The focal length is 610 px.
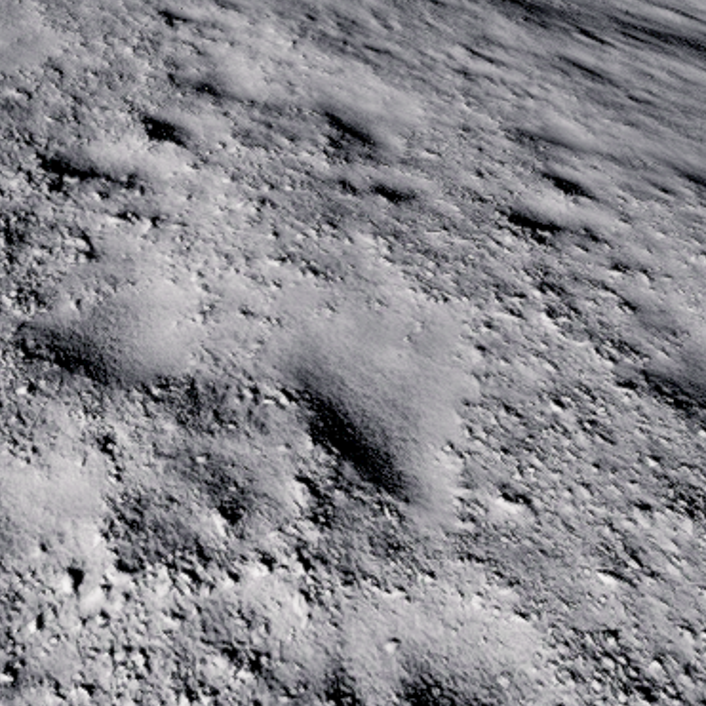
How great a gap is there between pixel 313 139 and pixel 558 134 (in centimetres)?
323

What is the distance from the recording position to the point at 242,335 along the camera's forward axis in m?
4.04

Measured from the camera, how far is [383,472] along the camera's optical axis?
135 inches

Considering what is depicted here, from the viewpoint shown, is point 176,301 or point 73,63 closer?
point 176,301

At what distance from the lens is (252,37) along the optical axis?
26.1 ft

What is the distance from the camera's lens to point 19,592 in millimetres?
2873

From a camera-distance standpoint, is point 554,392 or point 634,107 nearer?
point 554,392

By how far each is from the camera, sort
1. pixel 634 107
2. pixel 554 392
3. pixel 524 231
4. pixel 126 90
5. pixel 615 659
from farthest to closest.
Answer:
pixel 634 107 → pixel 126 90 → pixel 524 231 → pixel 554 392 → pixel 615 659

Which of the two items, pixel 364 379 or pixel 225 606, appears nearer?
pixel 225 606

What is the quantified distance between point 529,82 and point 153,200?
20.5 ft

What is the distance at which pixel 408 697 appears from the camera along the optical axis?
2.70 m

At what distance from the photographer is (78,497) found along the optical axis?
319 cm

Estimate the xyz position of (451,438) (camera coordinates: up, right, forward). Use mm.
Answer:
(-486, 592, 3635)

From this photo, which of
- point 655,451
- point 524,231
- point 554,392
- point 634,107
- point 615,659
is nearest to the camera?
point 615,659

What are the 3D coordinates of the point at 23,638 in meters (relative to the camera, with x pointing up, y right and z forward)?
(-1.16, -1.35, 2.75)

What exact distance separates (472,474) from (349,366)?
103 cm

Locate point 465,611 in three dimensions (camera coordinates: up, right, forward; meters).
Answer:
(-1.18, 0.53, 2.95)

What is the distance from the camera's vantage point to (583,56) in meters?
10.4

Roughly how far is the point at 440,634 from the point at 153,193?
3997 mm

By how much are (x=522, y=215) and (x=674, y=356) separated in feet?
6.42

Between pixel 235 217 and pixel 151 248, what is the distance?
729mm

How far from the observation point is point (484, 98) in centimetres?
780

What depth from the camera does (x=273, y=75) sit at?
721 centimetres
